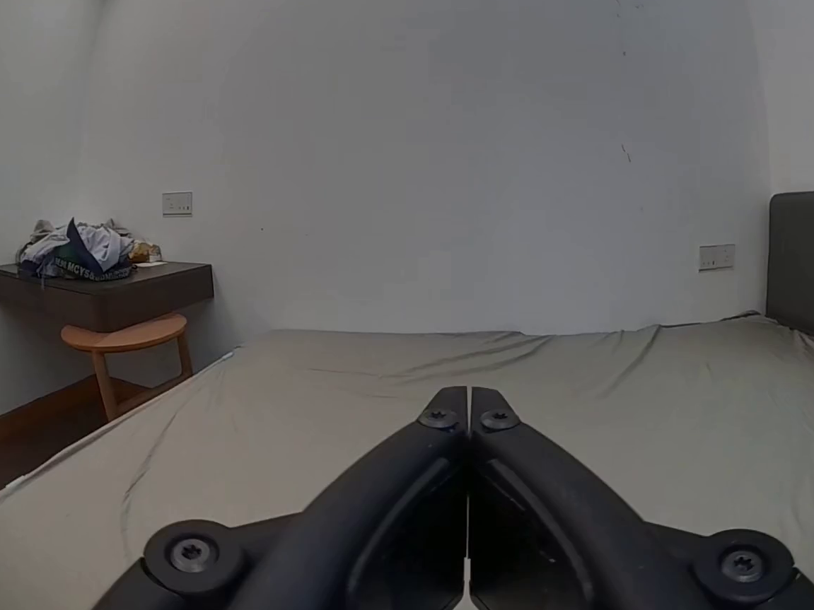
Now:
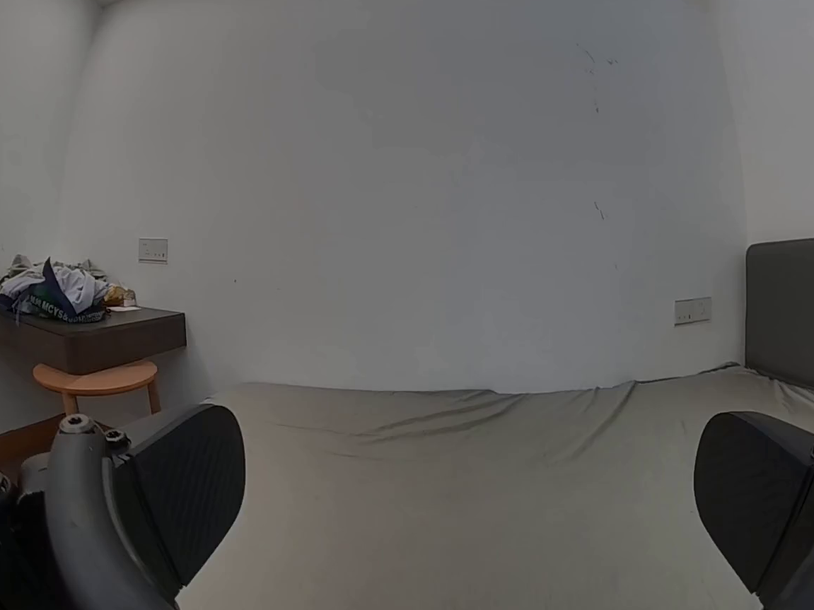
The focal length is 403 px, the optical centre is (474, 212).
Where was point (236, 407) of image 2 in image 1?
[267, 354]
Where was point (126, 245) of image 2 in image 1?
[149, 201]
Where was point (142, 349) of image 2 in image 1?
[170, 302]
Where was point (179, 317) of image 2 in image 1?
[206, 268]
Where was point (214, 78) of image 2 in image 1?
[233, 29]
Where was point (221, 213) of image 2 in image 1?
[246, 163]
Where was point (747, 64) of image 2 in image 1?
[773, 14]
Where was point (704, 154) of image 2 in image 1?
[730, 102]
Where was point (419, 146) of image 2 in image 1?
[446, 89]
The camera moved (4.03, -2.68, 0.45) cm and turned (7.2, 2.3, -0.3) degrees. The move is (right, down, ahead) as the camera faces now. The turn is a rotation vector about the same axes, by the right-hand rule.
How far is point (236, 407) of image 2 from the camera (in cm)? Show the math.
Same point in image 1: (267, 354)
Lens distortion: too large to triangulate
Depth ~ 103.6 cm
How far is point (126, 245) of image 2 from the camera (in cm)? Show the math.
Same point in image 1: (149, 201)
Lens distortion: too large to triangulate
Depth ~ 133.3 cm
